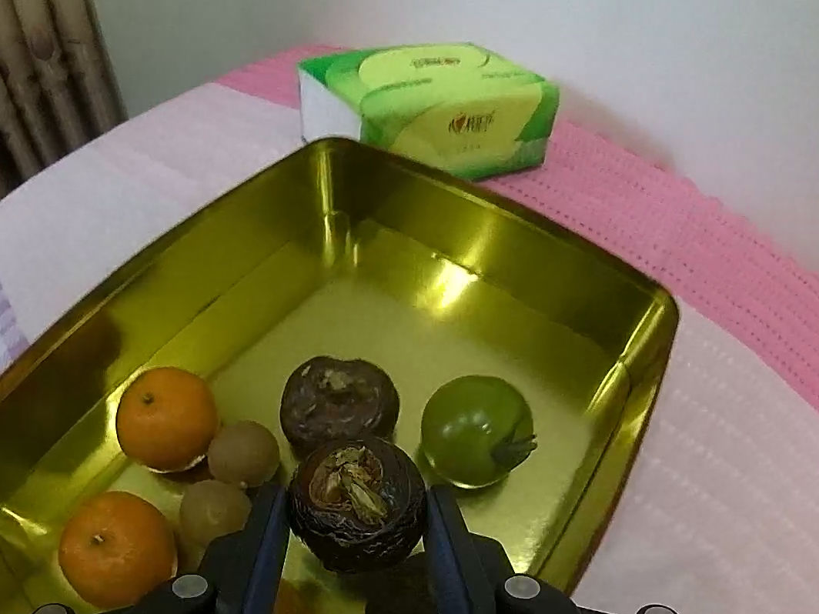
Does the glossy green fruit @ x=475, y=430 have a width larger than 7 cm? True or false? false
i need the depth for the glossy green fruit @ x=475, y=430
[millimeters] Roughly 141 mm.
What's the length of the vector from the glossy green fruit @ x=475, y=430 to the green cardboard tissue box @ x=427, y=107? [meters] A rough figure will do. Around 0.17 m.
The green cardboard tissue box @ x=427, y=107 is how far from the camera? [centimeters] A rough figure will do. The green cardboard tissue box @ x=427, y=107 sits about 21 cm away.
